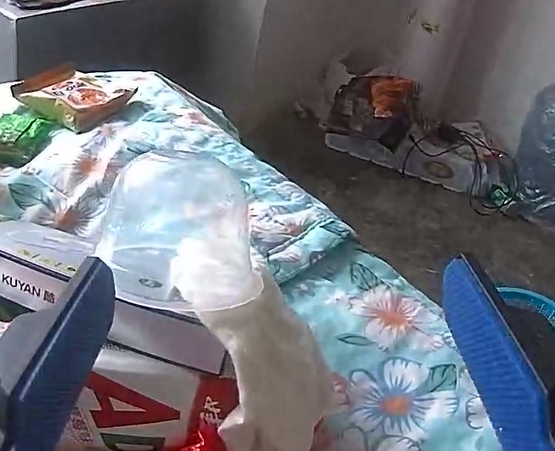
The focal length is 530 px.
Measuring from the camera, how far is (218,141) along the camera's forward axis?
1.624 ft

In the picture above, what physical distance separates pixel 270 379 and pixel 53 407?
141mm

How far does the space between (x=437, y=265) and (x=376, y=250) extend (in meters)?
0.156

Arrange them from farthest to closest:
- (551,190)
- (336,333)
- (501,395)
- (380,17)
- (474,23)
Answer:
(380,17) → (474,23) → (551,190) → (336,333) → (501,395)

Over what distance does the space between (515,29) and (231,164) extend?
141.8 cm

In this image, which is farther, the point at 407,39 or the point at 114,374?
the point at 407,39

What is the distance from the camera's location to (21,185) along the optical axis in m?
0.367

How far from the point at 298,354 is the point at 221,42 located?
4.481 feet

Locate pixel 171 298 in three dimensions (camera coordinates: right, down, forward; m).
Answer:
(-0.048, 0.034, 0.236)

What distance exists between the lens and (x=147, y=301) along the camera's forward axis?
0.226 metres

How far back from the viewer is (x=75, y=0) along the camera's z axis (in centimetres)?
101.1

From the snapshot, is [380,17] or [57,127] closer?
[57,127]

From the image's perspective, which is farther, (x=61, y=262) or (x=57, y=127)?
(x=57, y=127)

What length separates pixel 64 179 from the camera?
387mm

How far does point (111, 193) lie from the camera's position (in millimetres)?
388

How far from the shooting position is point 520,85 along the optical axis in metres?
1.551

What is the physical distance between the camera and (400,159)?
4.909 feet

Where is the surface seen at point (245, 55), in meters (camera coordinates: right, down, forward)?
(-0.091, -0.478, 1.434)

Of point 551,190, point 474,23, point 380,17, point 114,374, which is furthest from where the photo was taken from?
point 380,17

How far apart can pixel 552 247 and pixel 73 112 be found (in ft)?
4.456

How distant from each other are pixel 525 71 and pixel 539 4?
226 millimetres

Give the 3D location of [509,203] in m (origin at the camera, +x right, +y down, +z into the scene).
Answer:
(0.684, -0.046, 1.450)

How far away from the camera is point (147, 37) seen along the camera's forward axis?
1.205m
